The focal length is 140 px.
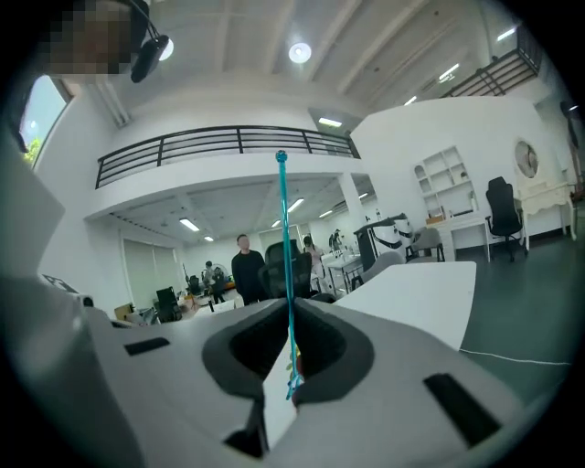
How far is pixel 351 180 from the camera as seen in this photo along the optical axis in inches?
112.42

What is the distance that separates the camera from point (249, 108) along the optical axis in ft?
8.243

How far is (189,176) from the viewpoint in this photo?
5.540ft

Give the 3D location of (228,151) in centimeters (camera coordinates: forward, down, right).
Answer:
(216.2, -146.9, -114.8)

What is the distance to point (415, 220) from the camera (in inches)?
85.64

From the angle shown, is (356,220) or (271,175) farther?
(356,220)

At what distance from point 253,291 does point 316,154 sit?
8.999ft

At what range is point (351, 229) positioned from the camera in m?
5.924

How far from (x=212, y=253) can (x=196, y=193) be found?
3701mm

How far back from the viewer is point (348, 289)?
238.1cm

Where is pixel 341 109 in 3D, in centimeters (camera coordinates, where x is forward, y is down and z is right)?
(353.0, -409.1, 162.9)

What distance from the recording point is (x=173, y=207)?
2.470 meters

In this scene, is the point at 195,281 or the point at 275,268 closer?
the point at 275,268

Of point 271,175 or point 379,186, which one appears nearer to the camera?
point 271,175

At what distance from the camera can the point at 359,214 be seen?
8.881ft

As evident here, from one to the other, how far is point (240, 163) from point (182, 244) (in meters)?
4.876

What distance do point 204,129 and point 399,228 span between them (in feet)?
13.456

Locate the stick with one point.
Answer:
(287, 266)
